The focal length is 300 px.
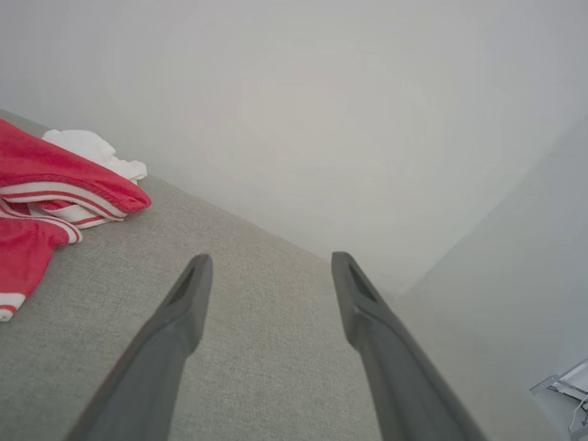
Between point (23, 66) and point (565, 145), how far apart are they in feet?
3.47

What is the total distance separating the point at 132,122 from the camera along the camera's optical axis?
518 mm

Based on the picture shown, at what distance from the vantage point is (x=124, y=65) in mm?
472

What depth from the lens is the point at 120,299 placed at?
0.730ft

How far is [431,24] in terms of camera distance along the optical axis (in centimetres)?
51.5

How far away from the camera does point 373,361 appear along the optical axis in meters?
0.07

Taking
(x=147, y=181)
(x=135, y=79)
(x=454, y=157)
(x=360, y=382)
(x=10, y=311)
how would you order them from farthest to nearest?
1. (x=454, y=157)
2. (x=135, y=79)
3. (x=147, y=181)
4. (x=360, y=382)
5. (x=10, y=311)

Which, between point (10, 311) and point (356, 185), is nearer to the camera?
point (10, 311)

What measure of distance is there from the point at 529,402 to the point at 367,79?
55.9 centimetres

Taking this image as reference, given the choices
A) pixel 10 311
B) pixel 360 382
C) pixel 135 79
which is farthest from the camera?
pixel 135 79

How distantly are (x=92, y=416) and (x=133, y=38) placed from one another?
1.866 ft

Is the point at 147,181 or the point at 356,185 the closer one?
the point at 147,181

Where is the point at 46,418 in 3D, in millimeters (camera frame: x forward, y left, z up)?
(149, 132, -106)

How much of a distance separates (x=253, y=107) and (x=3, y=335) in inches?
18.87

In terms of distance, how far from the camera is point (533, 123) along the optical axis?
625 mm

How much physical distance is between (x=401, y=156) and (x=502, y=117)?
0.21m

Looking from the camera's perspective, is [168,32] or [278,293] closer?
[278,293]

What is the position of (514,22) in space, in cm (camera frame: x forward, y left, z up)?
(52.6, -39.5, 35.5)

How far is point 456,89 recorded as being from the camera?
22.74 inches

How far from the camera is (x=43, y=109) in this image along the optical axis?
0.48m

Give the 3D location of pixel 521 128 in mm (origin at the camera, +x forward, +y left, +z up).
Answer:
(630, -473, 191)

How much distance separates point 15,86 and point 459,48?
0.78 meters

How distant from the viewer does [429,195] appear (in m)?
0.69
